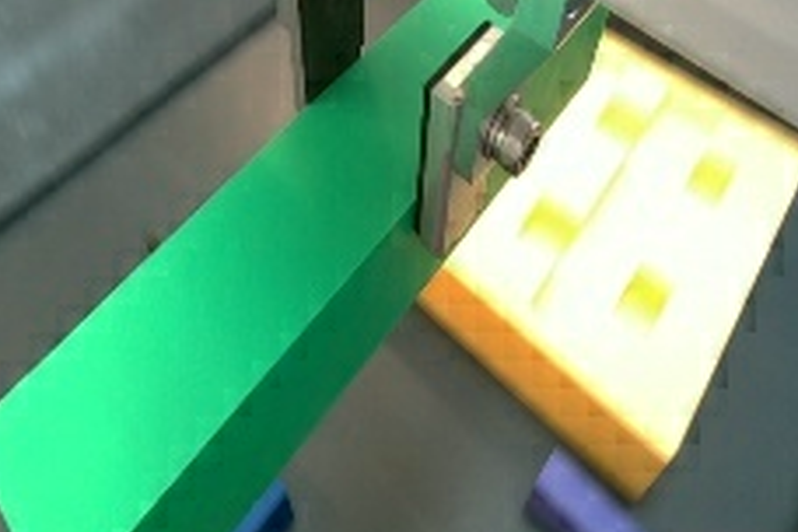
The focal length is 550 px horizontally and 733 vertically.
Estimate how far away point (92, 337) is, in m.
0.127
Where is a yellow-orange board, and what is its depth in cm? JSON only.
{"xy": [607, 285], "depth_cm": 34.1}
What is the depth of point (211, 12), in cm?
54.0
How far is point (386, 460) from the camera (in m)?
0.352
